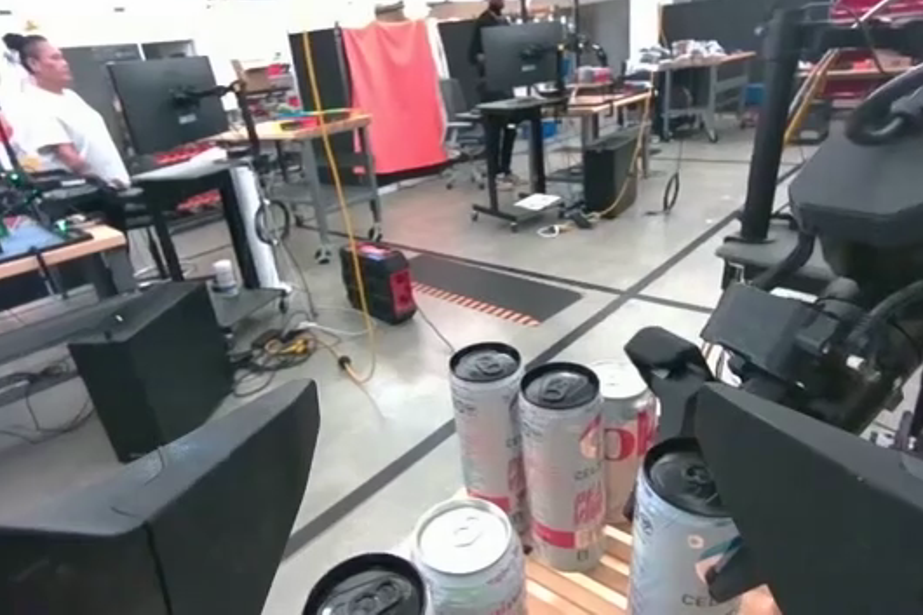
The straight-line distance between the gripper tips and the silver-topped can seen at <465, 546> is 0.224m.
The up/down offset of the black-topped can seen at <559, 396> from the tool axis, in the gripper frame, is 0.127m down.
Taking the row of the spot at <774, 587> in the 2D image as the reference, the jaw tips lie above it.
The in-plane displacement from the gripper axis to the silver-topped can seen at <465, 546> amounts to 0.006m left and 0.171m down.
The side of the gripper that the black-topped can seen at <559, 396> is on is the right.
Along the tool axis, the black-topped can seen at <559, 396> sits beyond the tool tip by 0.232m.
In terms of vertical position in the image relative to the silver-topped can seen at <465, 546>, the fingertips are further up.
